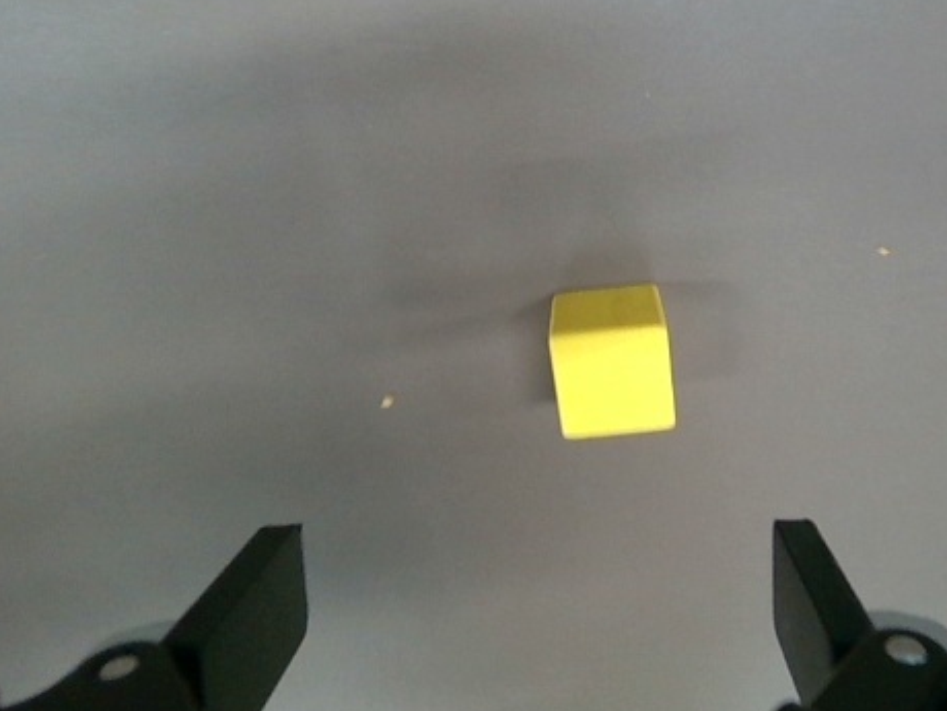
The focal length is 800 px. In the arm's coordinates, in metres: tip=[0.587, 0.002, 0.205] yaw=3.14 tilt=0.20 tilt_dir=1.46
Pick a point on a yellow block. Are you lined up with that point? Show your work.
Yellow block: pixel (608, 330)
Going straight down, the gripper lands at: (572, 231)
Error right in the picture ≈ 0.015 m
Error up in the picture ≈ -0.030 m
Picture right, in the arm's axes = (cos(yaw), sin(yaw)) = (cos(3.14), sin(3.14)) = (-1.000, 0.002)
Picture up, in the arm's axes = (-sin(yaw), cos(yaw)) = (-0.002, -1.000)
Move = error right × picture right + error up × picture up = 0.015 × (-1.000, 0.002) + (-0.030) × (-0.002, -1.000) = (-0.015, 0.030) m
Target = tip + move = (0.587, 0.002) + (-0.015, 0.030) = (0.572, 0.032) m
Length of the move = √((-0.015)² + 0.030²) = 0.034 m
Lined up (within 0.02 m)? 0.034 ≥ 0.02, so no
